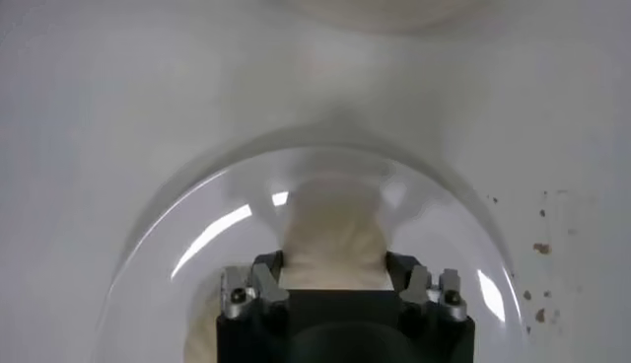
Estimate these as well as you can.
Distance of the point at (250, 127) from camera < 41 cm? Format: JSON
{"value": true}

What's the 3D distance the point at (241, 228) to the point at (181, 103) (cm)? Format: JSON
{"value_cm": 11.0}

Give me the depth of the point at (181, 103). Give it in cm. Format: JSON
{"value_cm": 25.5}

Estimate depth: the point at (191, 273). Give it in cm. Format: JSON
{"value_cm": 24.2}

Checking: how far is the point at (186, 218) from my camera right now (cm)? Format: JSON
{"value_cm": 23.4}

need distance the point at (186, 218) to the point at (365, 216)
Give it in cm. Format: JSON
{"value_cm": 13.3}

